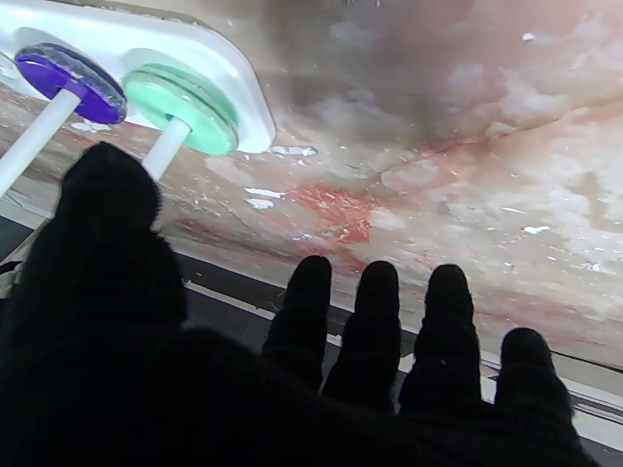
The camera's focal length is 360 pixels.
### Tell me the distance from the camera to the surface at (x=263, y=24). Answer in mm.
Around 137 mm.

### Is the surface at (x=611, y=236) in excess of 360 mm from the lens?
No.

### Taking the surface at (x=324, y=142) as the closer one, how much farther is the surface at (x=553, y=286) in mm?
It's 61 mm deeper.

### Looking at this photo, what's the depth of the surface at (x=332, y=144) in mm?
Roughly 194 mm.

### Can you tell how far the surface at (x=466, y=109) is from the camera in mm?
137 mm from the camera.

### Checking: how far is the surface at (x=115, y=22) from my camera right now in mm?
Depth: 158 mm.

